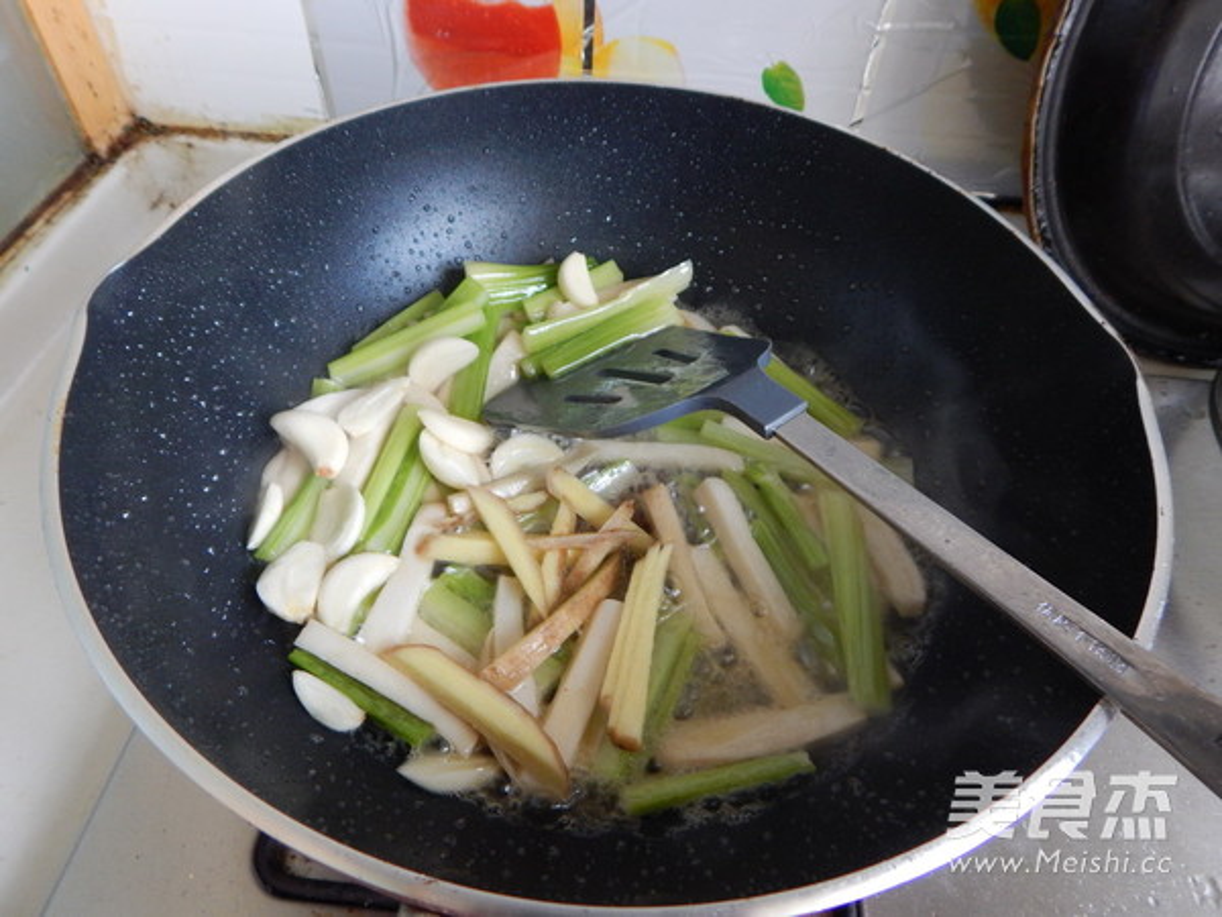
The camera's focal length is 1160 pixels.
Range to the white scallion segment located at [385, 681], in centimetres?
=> 33.2 cm
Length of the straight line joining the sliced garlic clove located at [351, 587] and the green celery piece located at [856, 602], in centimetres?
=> 15.4 cm
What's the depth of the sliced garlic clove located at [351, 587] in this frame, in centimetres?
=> 35.0 cm
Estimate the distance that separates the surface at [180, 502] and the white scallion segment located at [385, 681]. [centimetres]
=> 8.0 cm
